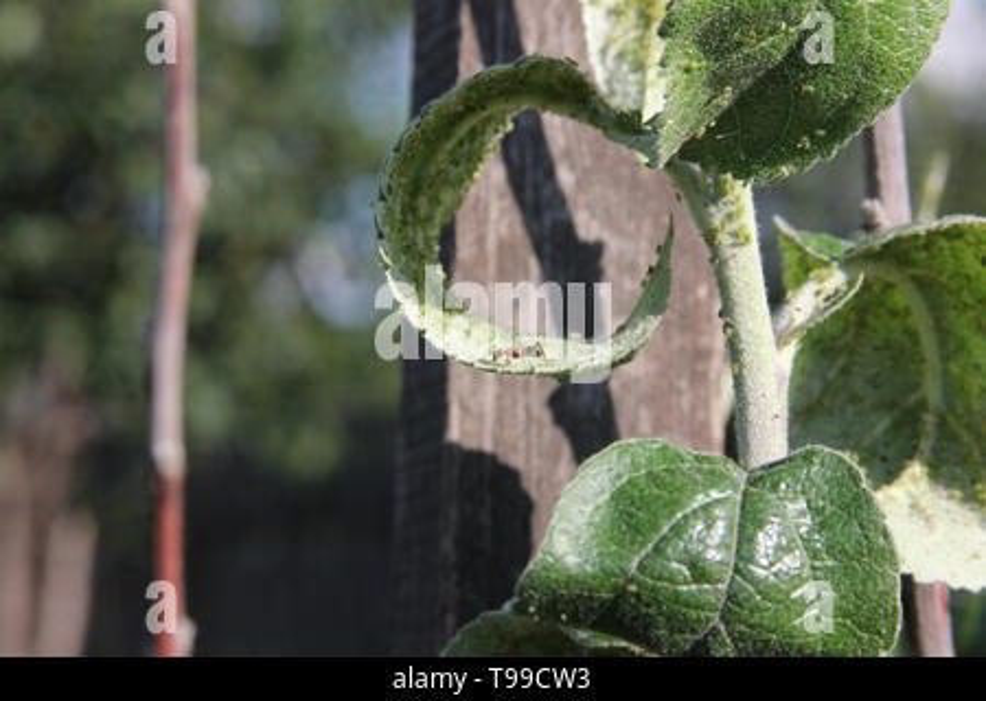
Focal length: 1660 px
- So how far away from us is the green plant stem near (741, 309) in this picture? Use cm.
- About 20.1 centimeters.
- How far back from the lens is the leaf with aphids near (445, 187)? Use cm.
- About 21.7 centimeters.
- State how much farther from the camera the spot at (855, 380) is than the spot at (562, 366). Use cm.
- About 3.1 centimeters.
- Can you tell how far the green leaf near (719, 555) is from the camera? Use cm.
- About 18.5 centimeters.
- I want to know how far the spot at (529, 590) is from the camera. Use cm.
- About 18.7 centimeters.
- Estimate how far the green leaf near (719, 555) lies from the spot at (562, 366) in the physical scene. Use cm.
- About 3.1 centimeters.
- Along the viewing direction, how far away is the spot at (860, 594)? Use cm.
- About 18.3 centimeters.
